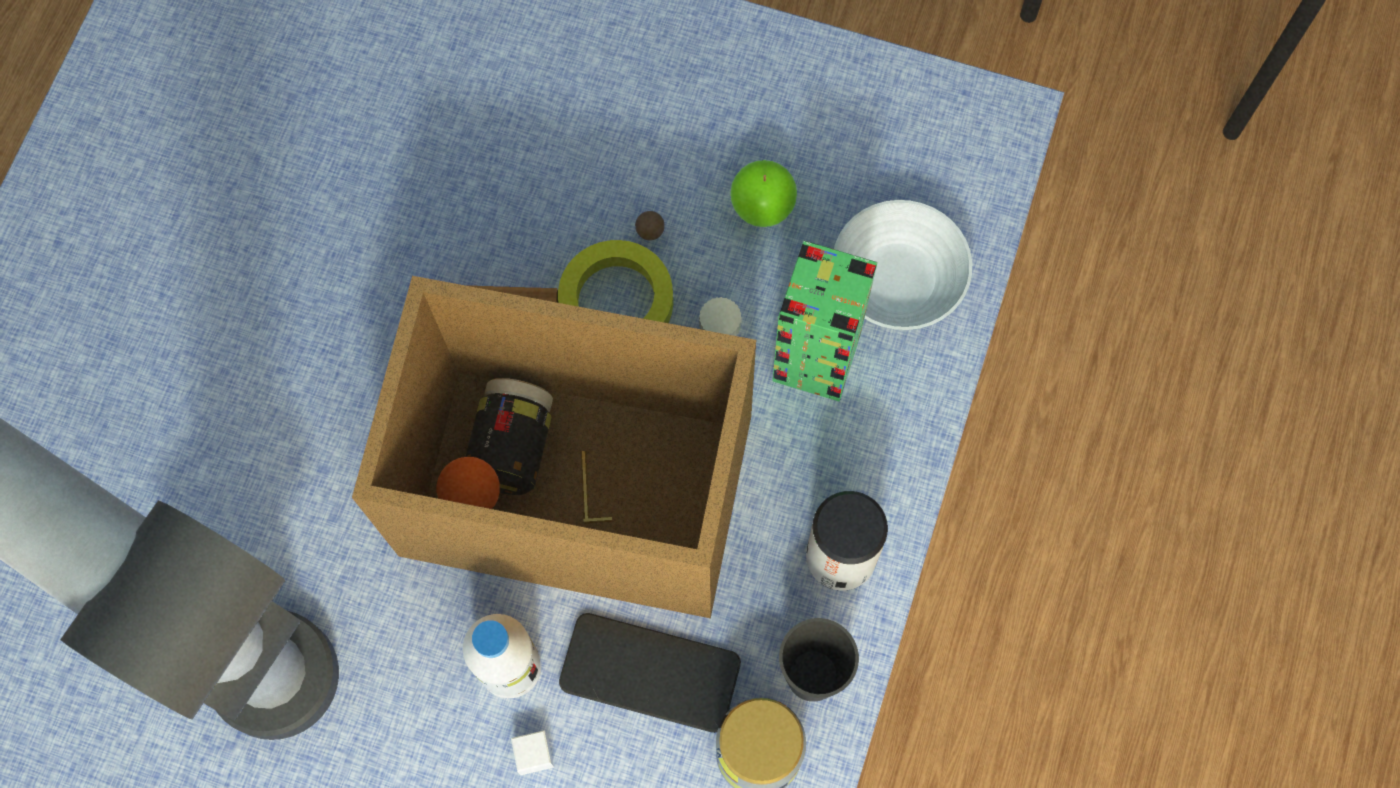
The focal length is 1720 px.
**Depth of the can at x=846, y=540 from the viewer?
Options: 5 feet | 3 feet**
5 feet

**Tell me how far into the scene the ball at x=649, y=225 sits, measured from the camera.
Options: 6 feet | 9 feet**
6 feet

**Depth reading at the bowl at x=909, y=262?
Options: 12 feet | 6 feet**
6 feet

**How far does the camera sit from the cup at x=818, y=659?
Options: 26 feet | 5 feet | 9 feet | 15 feet**
5 feet

**How much farther away does the spot at pixel x=871, y=778 sit than the spot at pixel x=472, y=349?
Options: 5 feet | 2 feet | 3 feet | 1 foot**
3 feet

**Could you estimate how far the spot at pixel x=1357, y=401 is from the camera?
Options: 9 feet | 19 feet**
9 feet

**When you look at this photo, can you tell me which of the two, the spot at pixel x=943, y=743 or the spot at pixel x=293, y=735, is positioned farther away from the camera that took it?
Options: the spot at pixel x=943, y=743 | the spot at pixel x=293, y=735**
the spot at pixel x=943, y=743

**What is the depth value of the spot at pixel x=1005, y=43?
Options: 5 feet | 9 feet**
9 feet

